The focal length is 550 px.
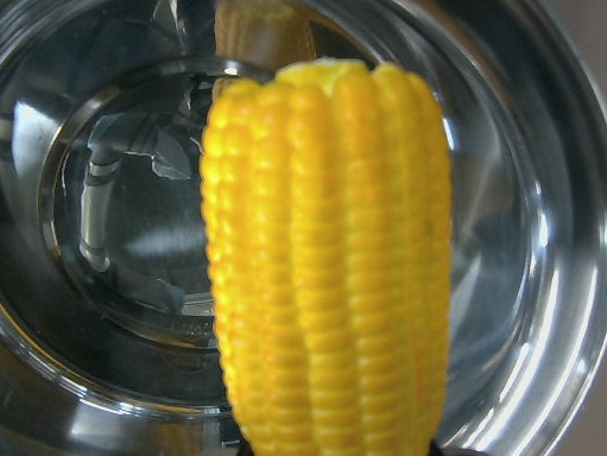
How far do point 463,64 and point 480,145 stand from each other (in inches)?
1.06

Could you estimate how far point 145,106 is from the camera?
0.21m

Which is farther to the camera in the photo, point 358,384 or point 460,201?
point 460,201

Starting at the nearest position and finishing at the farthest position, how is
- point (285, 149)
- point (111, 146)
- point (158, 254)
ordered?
point (285, 149)
point (111, 146)
point (158, 254)

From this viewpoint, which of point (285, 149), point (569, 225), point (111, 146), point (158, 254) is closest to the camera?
point (285, 149)

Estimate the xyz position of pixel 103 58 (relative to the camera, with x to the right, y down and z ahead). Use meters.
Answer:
(-0.069, -0.058, 0.187)

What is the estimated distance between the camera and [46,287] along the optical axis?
0.744 ft

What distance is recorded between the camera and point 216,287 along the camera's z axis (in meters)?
0.10

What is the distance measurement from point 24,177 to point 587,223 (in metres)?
0.19

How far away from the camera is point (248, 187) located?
0.09 m

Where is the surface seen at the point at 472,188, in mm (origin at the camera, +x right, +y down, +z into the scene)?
(53, -12, 173)

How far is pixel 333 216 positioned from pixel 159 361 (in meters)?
0.19

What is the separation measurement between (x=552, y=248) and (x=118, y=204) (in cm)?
16.1

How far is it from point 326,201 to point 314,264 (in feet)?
0.04

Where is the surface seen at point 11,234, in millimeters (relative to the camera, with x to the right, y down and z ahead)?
(-116, 3, 214)

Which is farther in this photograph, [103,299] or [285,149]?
[103,299]

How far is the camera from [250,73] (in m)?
0.20

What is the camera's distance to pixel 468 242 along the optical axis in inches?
6.89

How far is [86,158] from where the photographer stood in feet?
0.69

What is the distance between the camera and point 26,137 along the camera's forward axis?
198 mm

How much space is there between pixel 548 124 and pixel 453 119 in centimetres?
2.8

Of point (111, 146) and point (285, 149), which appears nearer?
point (285, 149)

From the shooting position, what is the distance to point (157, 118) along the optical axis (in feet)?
0.69
